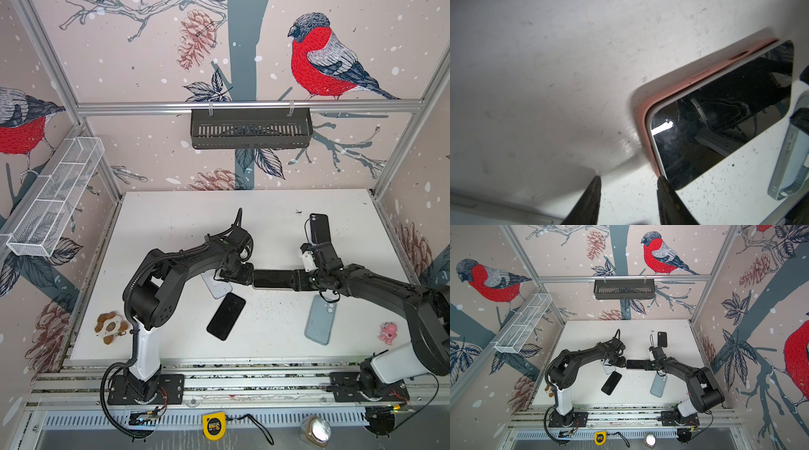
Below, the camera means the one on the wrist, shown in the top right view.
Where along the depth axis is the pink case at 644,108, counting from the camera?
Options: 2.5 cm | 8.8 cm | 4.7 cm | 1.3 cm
8.8 cm
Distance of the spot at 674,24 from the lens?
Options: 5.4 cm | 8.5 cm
8.5 cm
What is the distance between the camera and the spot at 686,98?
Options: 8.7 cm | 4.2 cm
8.7 cm
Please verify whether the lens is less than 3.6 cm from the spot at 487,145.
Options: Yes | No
No
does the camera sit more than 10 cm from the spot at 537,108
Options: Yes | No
No
